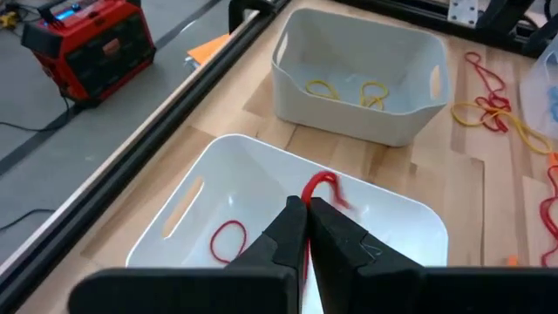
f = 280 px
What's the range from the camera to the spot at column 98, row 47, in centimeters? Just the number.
132.1
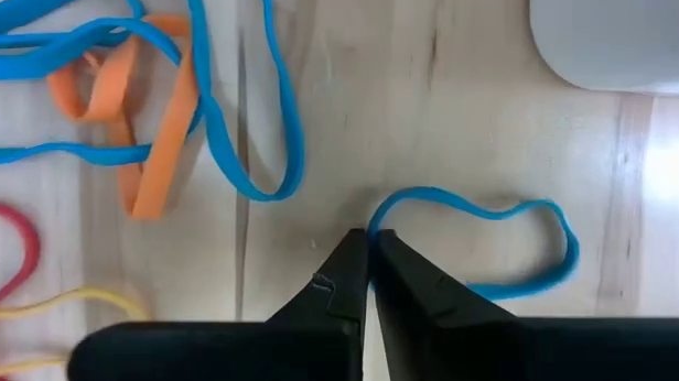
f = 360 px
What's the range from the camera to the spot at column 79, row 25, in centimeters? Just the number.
9.6
